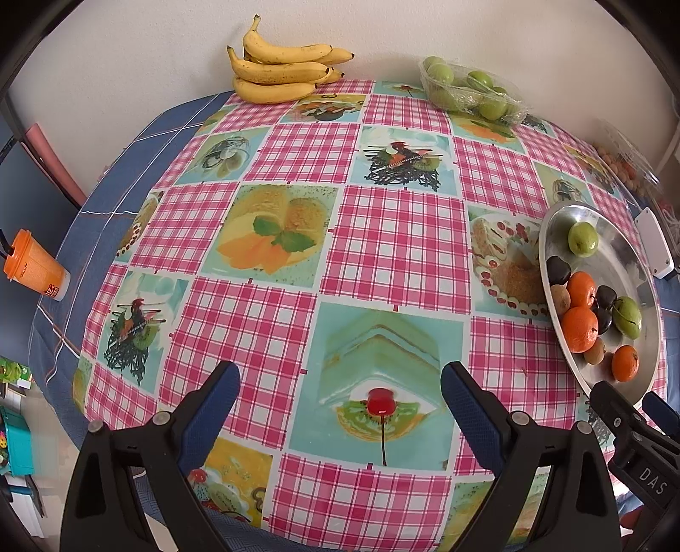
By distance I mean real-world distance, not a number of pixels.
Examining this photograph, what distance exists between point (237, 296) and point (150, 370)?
0.113 meters

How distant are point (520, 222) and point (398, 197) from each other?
13.5 centimetres

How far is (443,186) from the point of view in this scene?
243mm

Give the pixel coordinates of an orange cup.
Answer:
(36, 266)

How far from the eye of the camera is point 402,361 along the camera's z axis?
179 millimetres

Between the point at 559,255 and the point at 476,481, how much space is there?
0.750ft

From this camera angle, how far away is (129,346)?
0.643 ft

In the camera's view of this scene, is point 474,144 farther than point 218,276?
Yes

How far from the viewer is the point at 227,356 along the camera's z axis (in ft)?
0.618

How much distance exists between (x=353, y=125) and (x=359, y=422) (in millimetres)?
339

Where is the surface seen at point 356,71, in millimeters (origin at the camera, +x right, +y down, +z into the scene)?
(33, -423, 366)

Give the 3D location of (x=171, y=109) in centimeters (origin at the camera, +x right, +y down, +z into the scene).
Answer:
(-44.2, -48.1, 45.2)

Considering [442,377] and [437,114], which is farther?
[437,114]

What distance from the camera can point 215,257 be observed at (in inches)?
9.04

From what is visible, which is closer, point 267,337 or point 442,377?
point 442,377

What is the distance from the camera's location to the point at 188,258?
23.3 centimetres

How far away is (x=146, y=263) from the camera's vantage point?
238 millimetres

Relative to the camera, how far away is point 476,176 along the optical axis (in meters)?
0.248
